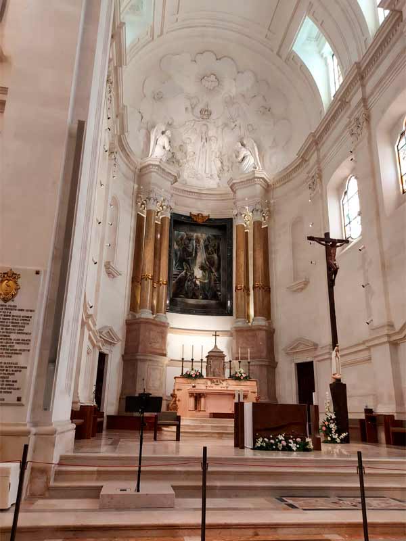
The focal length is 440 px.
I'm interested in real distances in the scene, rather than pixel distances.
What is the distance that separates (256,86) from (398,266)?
11320mm

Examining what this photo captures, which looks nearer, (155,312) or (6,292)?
(6,292)

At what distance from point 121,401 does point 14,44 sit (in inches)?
447

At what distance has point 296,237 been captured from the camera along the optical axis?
17219 millimetres

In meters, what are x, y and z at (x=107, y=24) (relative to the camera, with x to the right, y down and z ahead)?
(-1.83, -4.71, 8.37)

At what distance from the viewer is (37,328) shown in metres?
5.16

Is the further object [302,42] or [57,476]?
[302,42]

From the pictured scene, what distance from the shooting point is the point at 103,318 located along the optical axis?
14.2 m

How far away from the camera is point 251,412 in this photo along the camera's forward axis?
769 cm

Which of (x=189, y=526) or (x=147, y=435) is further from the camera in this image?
(x=147, y=435)

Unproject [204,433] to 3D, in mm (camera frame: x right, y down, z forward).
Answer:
(44, 4241, 11336)

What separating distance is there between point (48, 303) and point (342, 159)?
451 inches

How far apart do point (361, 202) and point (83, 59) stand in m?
8.77

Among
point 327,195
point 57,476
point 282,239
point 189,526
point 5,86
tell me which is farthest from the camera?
point 282,239

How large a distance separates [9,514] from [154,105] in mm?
16768

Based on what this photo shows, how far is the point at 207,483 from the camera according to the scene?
17.4 feet

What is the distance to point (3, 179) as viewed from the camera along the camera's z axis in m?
5.65

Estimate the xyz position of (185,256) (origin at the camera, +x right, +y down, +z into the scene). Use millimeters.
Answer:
(-745, -577, 18156)

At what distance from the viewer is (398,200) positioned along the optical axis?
37.3 feet

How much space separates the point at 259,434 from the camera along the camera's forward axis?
7.59m

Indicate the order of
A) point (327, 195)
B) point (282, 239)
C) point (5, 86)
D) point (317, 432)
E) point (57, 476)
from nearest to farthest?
1. point (57, 476)
2. point (5, 86)
3. point (317, 432)
4. point (327, 195)
5. point (282, 239)

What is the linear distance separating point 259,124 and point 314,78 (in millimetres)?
3344

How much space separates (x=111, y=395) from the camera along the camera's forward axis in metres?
14.6
